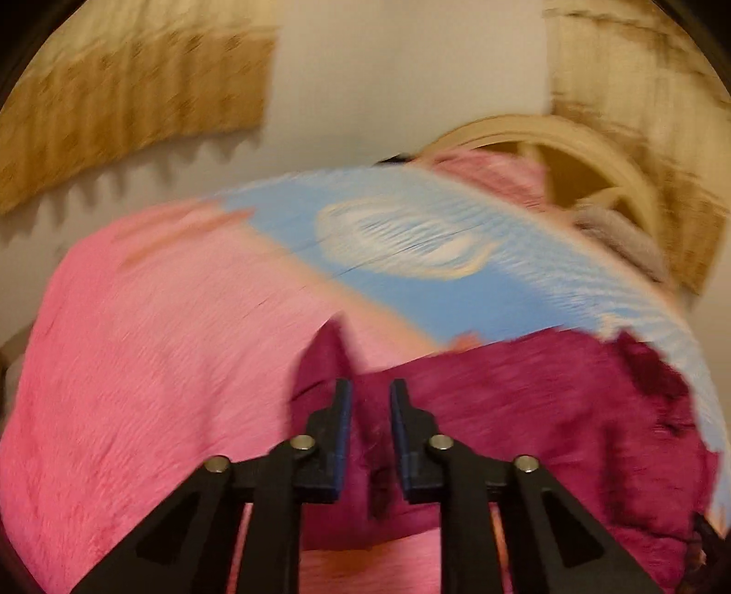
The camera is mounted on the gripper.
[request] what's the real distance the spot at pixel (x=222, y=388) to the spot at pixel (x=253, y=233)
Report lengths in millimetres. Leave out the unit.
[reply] 310
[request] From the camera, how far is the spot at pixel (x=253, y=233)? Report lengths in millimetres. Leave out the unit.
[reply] 453
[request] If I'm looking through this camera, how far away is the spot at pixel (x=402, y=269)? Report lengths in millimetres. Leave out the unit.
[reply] 430
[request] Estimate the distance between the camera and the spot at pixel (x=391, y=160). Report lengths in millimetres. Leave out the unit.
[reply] 1857
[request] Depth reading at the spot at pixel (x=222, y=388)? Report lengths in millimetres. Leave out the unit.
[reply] 214
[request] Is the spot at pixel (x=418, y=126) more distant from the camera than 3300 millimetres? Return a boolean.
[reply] False
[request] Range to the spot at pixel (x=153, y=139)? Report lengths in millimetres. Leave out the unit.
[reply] 868
